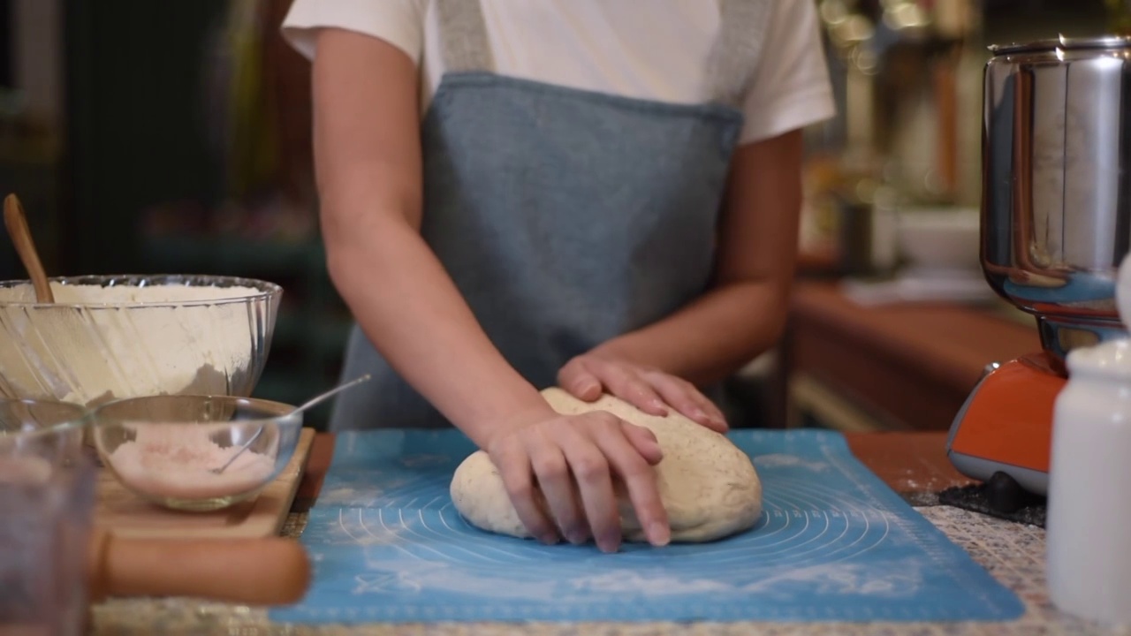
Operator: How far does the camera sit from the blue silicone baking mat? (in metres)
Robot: Around 1.2m.
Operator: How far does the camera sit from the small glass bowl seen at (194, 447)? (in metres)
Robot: Around 1.2m.
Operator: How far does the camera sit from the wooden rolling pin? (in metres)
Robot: Around 1.1m.
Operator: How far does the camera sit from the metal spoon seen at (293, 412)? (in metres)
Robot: Around 1.3m.
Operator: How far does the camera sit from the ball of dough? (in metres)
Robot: Around 1.3m.
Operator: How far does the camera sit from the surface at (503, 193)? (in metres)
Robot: Around 1.7m.
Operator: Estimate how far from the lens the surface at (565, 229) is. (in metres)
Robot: Depth: 1.7m.
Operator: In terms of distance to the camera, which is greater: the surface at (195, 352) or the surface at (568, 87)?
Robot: Looks like the surface at (568, 87).
